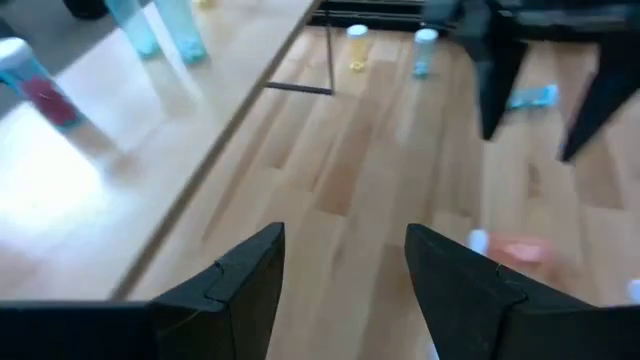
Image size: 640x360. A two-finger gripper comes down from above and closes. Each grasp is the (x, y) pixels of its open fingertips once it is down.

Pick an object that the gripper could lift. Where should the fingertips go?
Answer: [[459, 242], [494, 243]]

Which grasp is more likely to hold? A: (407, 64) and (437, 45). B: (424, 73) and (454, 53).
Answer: A

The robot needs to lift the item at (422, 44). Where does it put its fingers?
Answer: [[406, 54], [441, 56]]

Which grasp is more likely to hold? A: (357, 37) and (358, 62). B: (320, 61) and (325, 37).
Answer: A

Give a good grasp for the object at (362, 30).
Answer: [[341, 49], [373, 47]]

